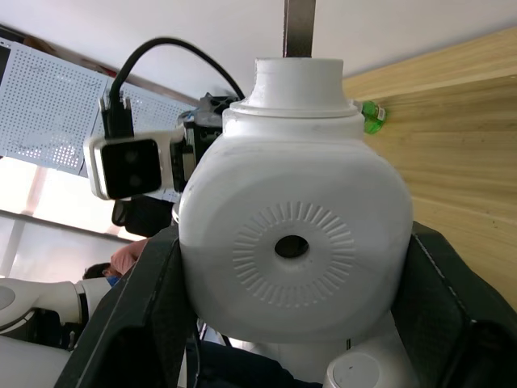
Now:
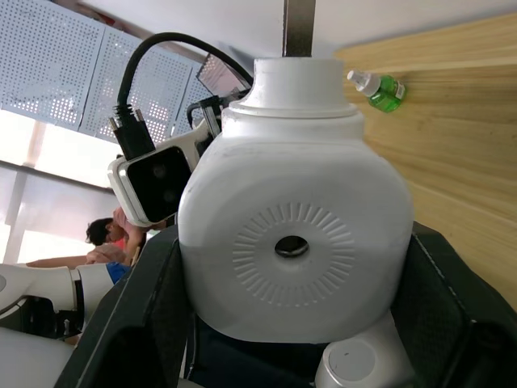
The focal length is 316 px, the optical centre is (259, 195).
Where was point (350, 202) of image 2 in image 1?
moved
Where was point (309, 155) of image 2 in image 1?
moved
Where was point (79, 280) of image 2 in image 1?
[83, 294]
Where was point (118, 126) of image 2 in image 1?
moved
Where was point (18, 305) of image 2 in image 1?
[25, 319]
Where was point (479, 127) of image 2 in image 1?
[452, 136]
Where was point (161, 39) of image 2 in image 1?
moved
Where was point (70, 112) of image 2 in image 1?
[72, 157]
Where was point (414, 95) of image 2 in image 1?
[394, 116]
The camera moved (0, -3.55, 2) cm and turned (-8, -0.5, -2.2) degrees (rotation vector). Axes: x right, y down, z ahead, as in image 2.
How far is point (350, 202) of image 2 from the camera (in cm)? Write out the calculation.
In image 1: it moved, so can't triangulate
Estimated depth ~ 7.0 cm
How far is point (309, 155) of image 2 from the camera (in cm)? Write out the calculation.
In image 1: it moved, so can't triangulate
Estimated depth ~ 6.8 cm
